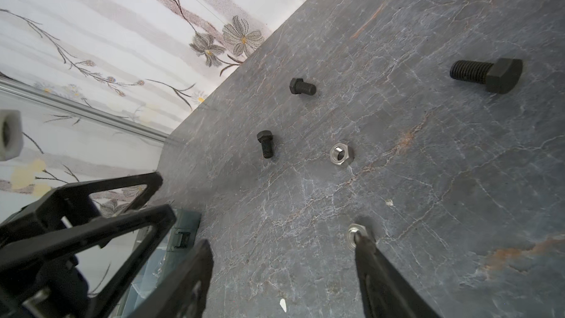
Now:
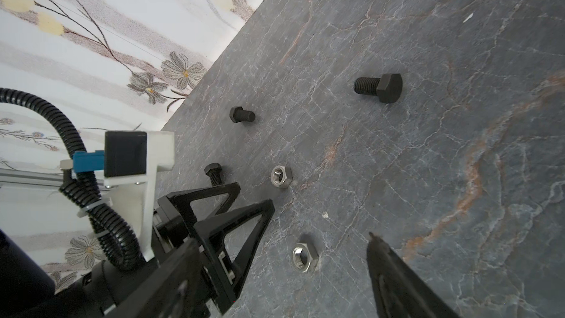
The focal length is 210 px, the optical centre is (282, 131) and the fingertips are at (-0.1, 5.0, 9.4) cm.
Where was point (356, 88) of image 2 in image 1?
[454, 72]
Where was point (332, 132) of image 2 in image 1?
[410, 118]
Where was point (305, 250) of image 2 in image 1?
[363, 232]
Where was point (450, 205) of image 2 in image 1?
out of view
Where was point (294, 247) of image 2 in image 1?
[350, 227]
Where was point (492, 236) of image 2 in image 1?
out of view
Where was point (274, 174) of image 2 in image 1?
[334, 151]
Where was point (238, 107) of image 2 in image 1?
[299, 78]
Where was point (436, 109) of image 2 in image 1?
out of view
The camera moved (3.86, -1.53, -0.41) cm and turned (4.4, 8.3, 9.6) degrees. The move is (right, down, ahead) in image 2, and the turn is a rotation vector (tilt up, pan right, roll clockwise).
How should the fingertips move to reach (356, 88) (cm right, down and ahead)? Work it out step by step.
Match in image 1: (454, 72)
Lens distortion: small
With the camera's turn undone = (454, 72) rotated by (-4.4, -8.3, -9.6) degrees = (396, 71)
Parallax in x = 396 − 356 = 40 px
Pixels from centre = 396 − 282 = 114 px
Depth = (focal length × move right − pixels from centre × move ahead) / parallax = (210 × 3.86 − 114 × (-0.41)) / 40 = (810.6 − (-46.74)) / 40 = 857.34 / 40 = 21.4 cm
Right of the camera ≈ 7.6 cm
Down from the camera ≈ -4.1 cm
Offset = (right, down, depth) − fingertips = (7.6, -4.1, 21.4) − (-0.1, 5.0, 9.4) = (7.7, -9.1, 12.0) cm
Between the fingers? no
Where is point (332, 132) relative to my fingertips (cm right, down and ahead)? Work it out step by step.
Match in image 1: (410, 118)
Lens distortion: small
With the camera's turn undone = (410, 118) rotated by (-4.4, -8.3, -9.6) degrees = (369, 117)
Parallax in x = 369 − 332 = 37 px
Pixels from centre = 369 − 282 = 87 px
Depth = (focal length × move right − pixels from centre × move ahead) / parallax = (210 × 3.86 − 87 × (-0.41)) / 37 = (810.6 − (-35.67)) / 37 = 846.27 / 37 = 22.9 cm
Right of the camera = (x − centre x) × depth / focal length = (332 − 282) × 22.9 / 210 = 5.5 cm
Down from the camera = (y − centre y) × depth / focal length = (132 − 131) × 22.9 / 210 = 0.1 cm
Offset = (right, down, depth) − fingertips = (5.5, 0.1, 22.9) − (-0.1, 5.0, 9.4) = (5.6, -4.9, 13.5) cm
Between the fingers? no
